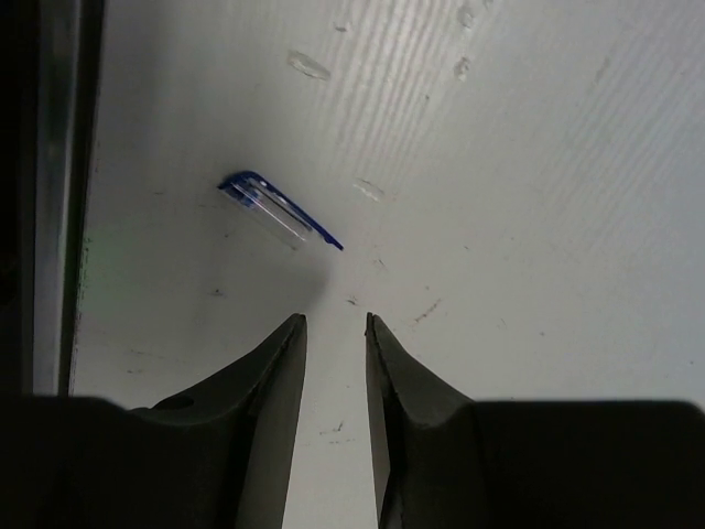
Find the distance between point x=424, y=236 and the camera. No need to be exact.
176 mm
Could you estimate how far point x=141, y=209 is from the camera? No need to be exact.
150 mm
Camera distance of point x=326, y=335? No need to be exact.
196 mm
Please report the distance between the lens and point x=665, y=248. No need to be exact.
203 mm
Which of these is closer to the viewer: point x=223, y=251 or point x=364, y=45?
point x=364, y=45
At what distance from the camera does point x=424, y=243 appear? No need to be exact.
178 mm
